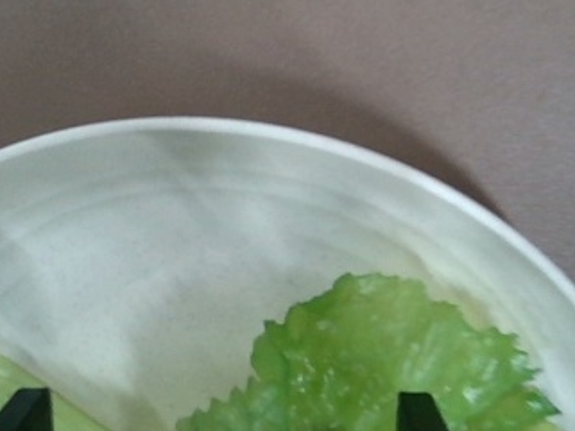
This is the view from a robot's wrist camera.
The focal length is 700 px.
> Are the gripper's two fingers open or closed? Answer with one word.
Open
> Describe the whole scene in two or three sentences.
A frilly green leaf that looks like lettuce lies on a pale, round dish, with a smooth light green piece at the lower left. The dish sits on a plain brownish-grey surface. Two dark gripper tips show at the bottom edge of the photo.
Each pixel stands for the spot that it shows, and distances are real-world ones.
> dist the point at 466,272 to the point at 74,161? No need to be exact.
4 inches.
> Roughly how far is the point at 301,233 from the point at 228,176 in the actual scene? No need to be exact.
1 inch.
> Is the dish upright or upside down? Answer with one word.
Upright
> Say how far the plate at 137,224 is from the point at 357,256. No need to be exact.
2 inches.
